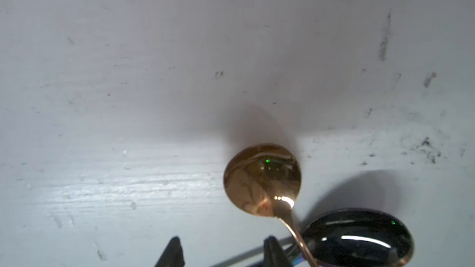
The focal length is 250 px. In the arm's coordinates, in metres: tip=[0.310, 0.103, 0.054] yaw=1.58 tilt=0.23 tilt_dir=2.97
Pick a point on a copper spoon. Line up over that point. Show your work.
Copper spoon: pixel (263, 183)
Where the gripper would land: (216, 188)
Error right in the image ~ 0.023 m
Error up in the image ~ 0.009 m
Image right, in the arm's axes = (cos(yaw), sin(yaw)) = (cos(1.58), sin(1.58)) = (-0.009, 1.000)
Image up, in the arm's axes = (-sin(yaw), cos(yaw)) = (-1.000, -0.009)
Move = error right * image right + error up * image up = 0.023 * (-0.009, 1.000) + 0.009 * (-1.000, -0.009) = (-0.009, 0.023) m
New position = tip + move = (0.310, 0.103) + (-0.009, 0.023) = (0.301, 0.126) m
Length of the move = sqrt((-0.009)**2 + 0.023**2) = 0.025 m
Already lined up (within 0.02 m)? 0.025 >= 0.02, so no
